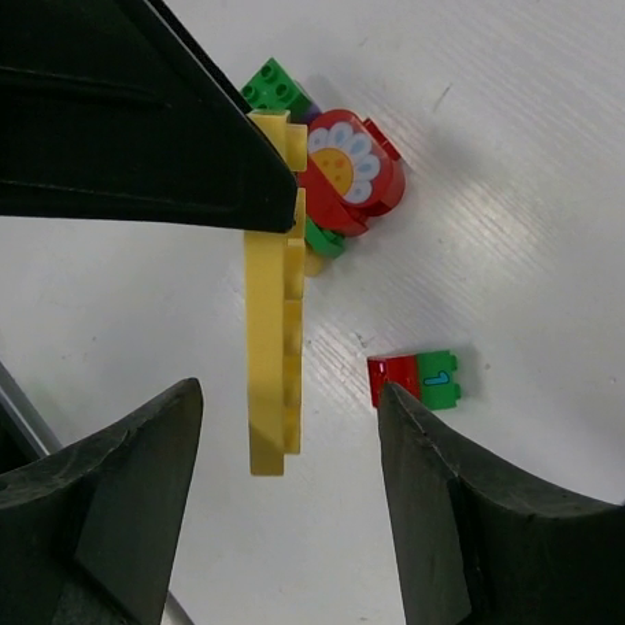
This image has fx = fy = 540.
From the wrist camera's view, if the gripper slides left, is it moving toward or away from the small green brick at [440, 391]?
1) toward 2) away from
2)
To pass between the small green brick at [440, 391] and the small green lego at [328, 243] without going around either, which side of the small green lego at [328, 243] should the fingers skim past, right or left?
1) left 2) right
2)
